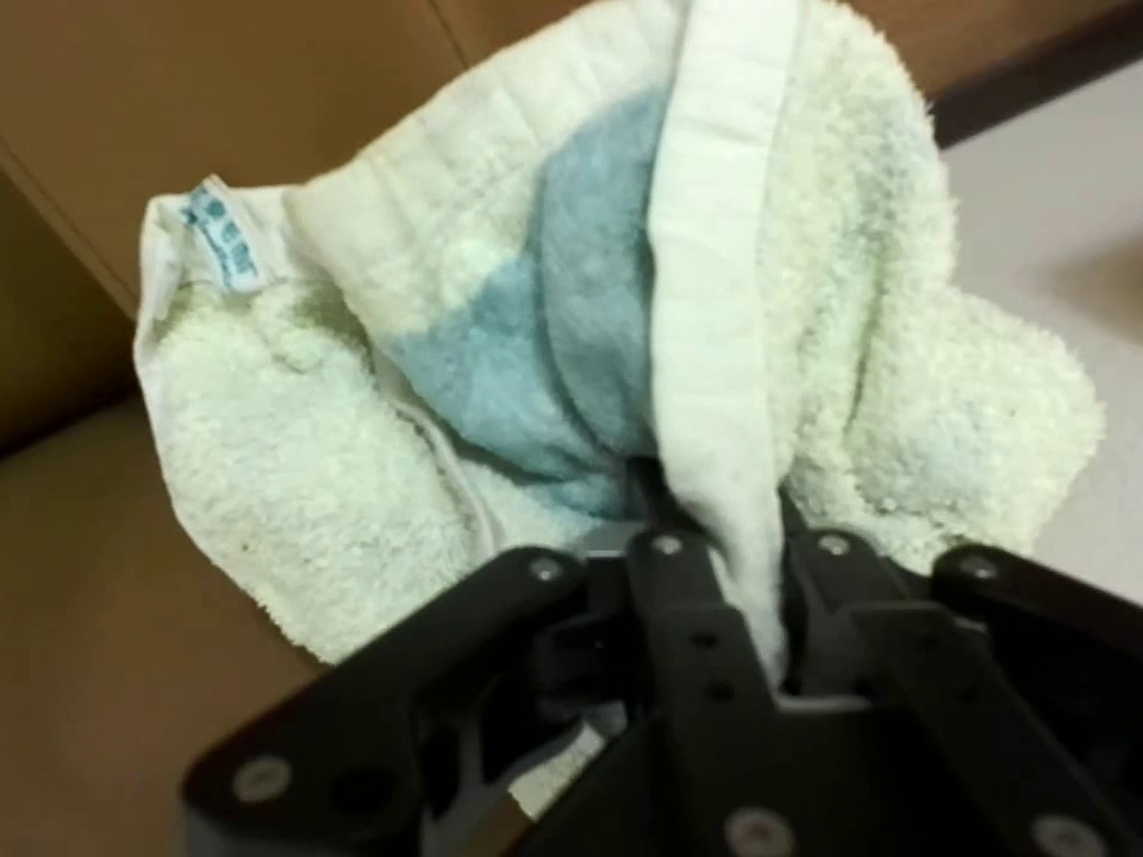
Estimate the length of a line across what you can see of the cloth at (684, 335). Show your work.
Actual span ≈ 14.8 cm
Opposite edges: (202, 550), (952, 217)
Apparent span = sqrt((952 - 202)^2 + (550 - 217)^2) = 821 px
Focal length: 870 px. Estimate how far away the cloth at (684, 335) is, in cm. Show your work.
Distance = focal length * actual span / apparent span = 870 * 14.8 / 821 = 15.7 cm
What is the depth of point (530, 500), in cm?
16.9
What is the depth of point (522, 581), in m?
0.118
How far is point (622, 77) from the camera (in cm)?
14.9
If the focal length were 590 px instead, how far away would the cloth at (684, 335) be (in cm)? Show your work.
Distance = focal length * actual span / apparent span = 590 * 14.8 / 821 = 10.6 cm
